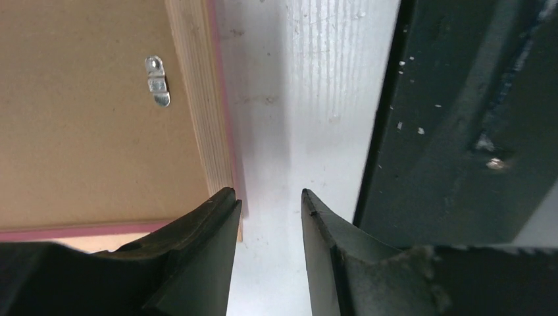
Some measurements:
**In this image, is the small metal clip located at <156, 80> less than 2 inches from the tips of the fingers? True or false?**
false

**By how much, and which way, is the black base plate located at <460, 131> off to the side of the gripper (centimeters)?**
11.3 centimeters to the right

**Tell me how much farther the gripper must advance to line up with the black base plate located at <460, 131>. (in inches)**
1.5 inches

